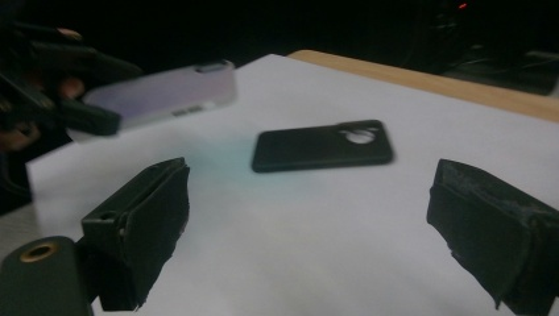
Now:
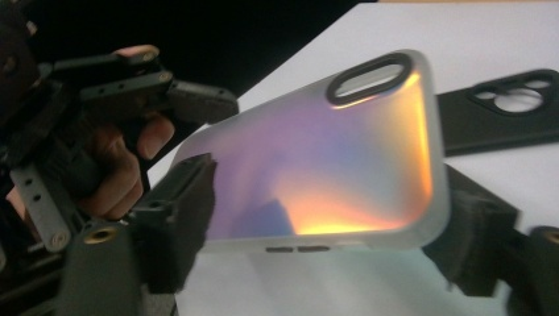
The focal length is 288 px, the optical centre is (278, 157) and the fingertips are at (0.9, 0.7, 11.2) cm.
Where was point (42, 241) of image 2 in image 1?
out of view
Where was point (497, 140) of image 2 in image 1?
[344, 159]
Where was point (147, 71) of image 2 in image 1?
[79, 45]
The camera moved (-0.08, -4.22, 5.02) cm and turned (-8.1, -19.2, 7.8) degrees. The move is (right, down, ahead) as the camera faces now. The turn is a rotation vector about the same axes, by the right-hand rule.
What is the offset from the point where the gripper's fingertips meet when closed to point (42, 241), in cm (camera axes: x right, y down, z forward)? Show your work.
Match in image 1: out of view, so can't triangulate
Estimated depth ~ 11.3 cm
Right of the camera ~ -9.4 cm
Down from the camera ~ 3.4 cm
From the fingertips = (right, down, depth) - fingertips = (-9.4, 3.4, 11.3) - (0.9, 0.7, 11.2) = (-10.3, 2.7, 0.1) cm
Would the fingertips close on that exact spot? no
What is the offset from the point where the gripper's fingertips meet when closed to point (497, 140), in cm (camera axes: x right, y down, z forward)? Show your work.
Match in image 1: (344, 159)
Lens distortion: small
Without the rotation = (344, 159) rotated by (8.1, 19.2, -7.8) degrees = (457, 97)
Shift in y = 97 - 140 = -43 px
Pixels from centre = 97 - 157 = -60 px
Depth = (focal length * move down - pixels from centre * move ahead) / shift = (288 * (-4.22) - (-60) * 5.02) / (-43) = (-1215.36 - (-301.2)) / (-43) = -914.16 / (-43) = 21.3 cm
Right of the camera ~ 16.4 cm
Down from the camera ~ -1.3 cm
From the fingertips = (right, down, depth) - fingertips = (16.4, -1.3, 21.3) - (0.9, 0.7, 11.2) = (15.5, -2.0, 10.1) cm
Would the fingertips close on that exact spot? no
